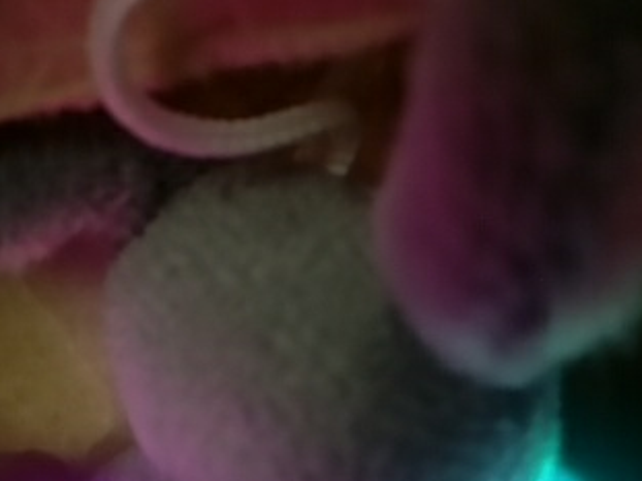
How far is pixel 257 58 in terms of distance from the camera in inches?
2.84

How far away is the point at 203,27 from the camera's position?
0.071 meters

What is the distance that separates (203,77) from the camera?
72mm

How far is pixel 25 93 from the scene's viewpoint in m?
0.072
